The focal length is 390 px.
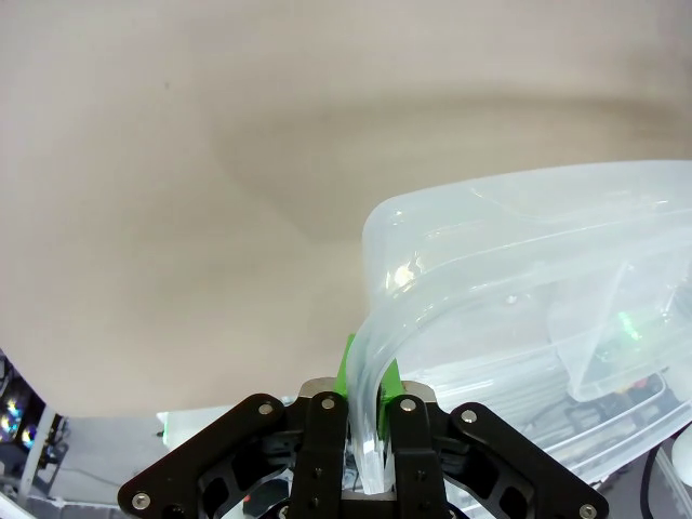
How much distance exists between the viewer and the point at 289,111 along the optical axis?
25.3 centimetres

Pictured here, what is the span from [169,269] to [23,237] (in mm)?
150

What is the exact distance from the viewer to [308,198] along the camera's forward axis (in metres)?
0.292

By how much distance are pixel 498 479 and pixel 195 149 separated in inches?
10.41

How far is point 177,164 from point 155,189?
0.028 m

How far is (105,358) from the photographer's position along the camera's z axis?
357 millimetres

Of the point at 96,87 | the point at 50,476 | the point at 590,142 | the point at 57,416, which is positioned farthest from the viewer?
the point at 50,476

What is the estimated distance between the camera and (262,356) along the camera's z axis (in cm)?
37.8

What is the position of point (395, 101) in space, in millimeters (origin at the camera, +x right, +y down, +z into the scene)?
(35, -115, 257)

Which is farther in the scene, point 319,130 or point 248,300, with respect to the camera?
point 248,300

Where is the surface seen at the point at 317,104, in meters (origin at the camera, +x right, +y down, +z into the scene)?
(-0.019, -0.110, 0.252)

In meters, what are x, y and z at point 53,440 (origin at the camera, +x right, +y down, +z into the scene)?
(-1.435, 0.861, 1.398)

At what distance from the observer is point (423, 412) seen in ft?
0.349

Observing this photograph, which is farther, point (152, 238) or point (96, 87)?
point (152, 238)

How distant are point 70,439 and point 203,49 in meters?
2.342

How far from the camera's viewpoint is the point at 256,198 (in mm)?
285

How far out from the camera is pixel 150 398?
40.0 cm

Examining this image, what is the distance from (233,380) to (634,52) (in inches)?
20.16

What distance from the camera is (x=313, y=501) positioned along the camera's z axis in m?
0.077

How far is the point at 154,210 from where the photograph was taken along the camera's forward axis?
278mm

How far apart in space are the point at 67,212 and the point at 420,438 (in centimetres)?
31.4

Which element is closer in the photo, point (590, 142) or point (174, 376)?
point (590, 142)

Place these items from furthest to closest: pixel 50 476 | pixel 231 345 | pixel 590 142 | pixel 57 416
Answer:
1. pixel 50 476
2. pixel 57 416
3. pixel 231 345
4. pixel 590 142
